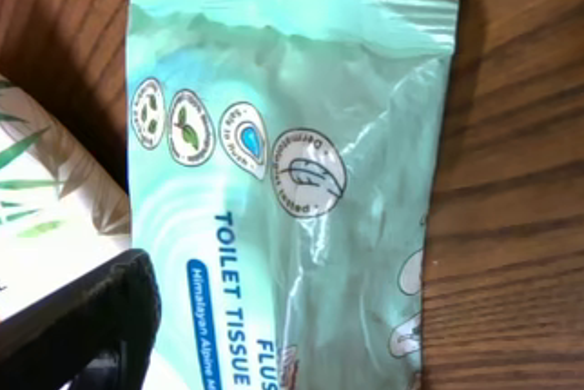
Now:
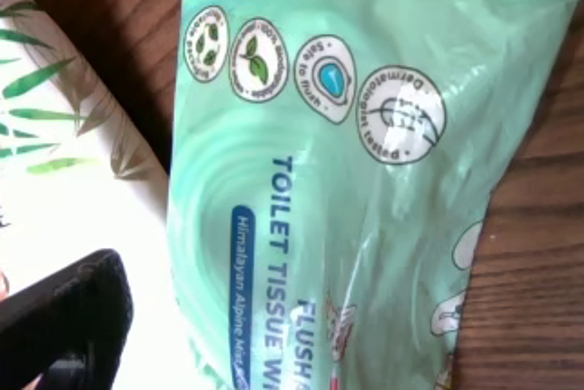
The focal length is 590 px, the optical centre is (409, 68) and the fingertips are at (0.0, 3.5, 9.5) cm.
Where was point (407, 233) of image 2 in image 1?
[333, 274]
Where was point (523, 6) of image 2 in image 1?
[403, 64]
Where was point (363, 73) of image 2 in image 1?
[272, 136]
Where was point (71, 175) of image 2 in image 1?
[57, 235]
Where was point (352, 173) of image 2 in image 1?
[277, 225]
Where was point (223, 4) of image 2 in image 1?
[158, 76]
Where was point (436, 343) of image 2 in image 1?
[398, 365]
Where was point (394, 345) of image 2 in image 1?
[351, 372]
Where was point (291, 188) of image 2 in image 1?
[235, 239]
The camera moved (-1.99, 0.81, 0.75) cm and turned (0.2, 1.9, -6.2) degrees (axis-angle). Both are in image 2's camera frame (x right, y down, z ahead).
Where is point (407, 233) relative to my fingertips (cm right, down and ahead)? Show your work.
Same point in image 1: (333, 274)
Lens distortion: small
With the camera's turn undone = (333, 274) rotated by (-0.2, -1.9, 6.2) degrees = (291, 267)
Shift in x = 291 − 407 = -116 px
Pixels from centre = 291 − 409 = -118 px
Depth = (focal length × move right − pixels from centre × move ahead) ÷ shift = (590 × (-1.99) − (-118) × 0.75) ÷ (-116) = (-1174.1 − (-88.5)) ÷ (-116) = -1085.6 ÷ (-116) = 9.4 cm
Right of the camera = (x − centre x) × depth ÷ focal length = (407 − 409) × 9.4 ÷ 590 = 0.0 cm
Down from the camera = (y − centre y) × depth ÷ focal length = (233 − 68) × 9.4 ÷ 590 = 2.6 cm
From the fingertips = (right, down, depth) − fingertips = (0.0, 2.6, 9.4) − (0.0, 3.5, 9.5) = (0.0, -0.9, -0.1) cm
Between the fingers? yes
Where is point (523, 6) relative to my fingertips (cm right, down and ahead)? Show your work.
Same point in image 1: (403, 64)
Lens distortion: small
With the camera's turn undone = (403, 64) rotated by (-0.2, -1.9, 6.2) degrees = (384, 64)
Shift in x = 384 − 523 = -139 px
Pixels from centre = 384 − 409 = -25 px
Depth = (focal length × move right − pixels from centre × move ahead) ÷ shift = (590 × (-1.99) − (-25) × 0.75) ÷ (-139) = (-1174.1 − (-18.75)) ÷ (-139) = -1155.35 ÷ (-139) = 8.3 cm
Right of the camera = (x − centre x) × depth ÷ focal length = (523 − 409) × 8.3 ÷ 590 = 1.6 cm
Down from the camera = (y − centre y) × depth ÷ focal length = (6 − 68) × 8.3 ÷ 590 = -0.9 cm
From the fingertips = (right, down, depth) − fingertips = (1.6, -0.9, 8.3) − (0.0, 3.5, 9.5) = (1.6, -4.4, -1.2) cm
Between the fingers? no
